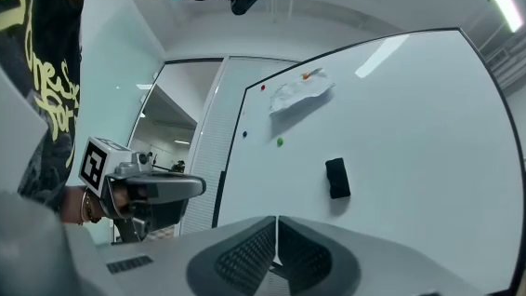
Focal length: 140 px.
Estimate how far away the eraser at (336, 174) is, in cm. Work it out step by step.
Actual span ~ 10.8 cm
Edges: (333, 159), (341, 198)
Span in the image = sqrt((341 - 333)**2 + (198 - 159)**2) = 40 px
Depth = focal length * actual span / span in the image = 140 * 10.8 / 40 = 37.8 cm
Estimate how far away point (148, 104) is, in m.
2.119
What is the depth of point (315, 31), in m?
1.720
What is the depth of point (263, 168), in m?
0.593
